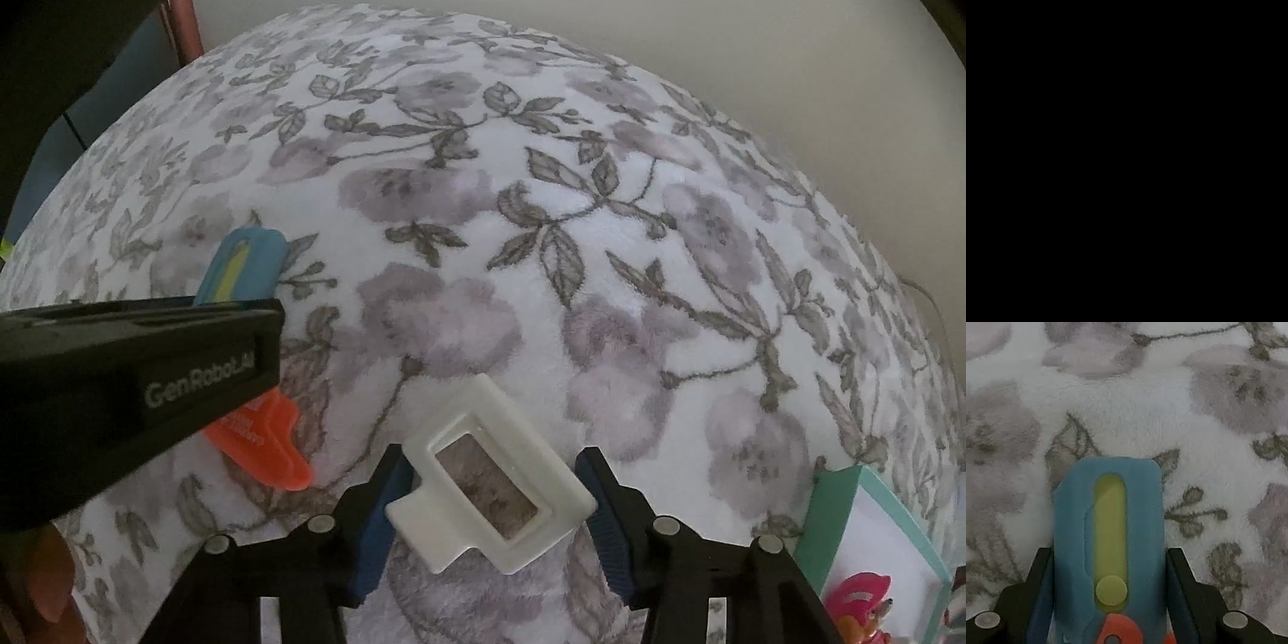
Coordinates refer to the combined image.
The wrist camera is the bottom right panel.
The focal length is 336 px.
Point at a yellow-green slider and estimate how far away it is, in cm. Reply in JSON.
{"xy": [1107, 556], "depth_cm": 10.8}
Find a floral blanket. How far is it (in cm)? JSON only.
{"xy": [1108, 327], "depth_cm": 15.4}
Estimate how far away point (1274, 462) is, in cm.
13.4
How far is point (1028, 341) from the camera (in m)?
0.152
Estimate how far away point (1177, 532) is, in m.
0.126
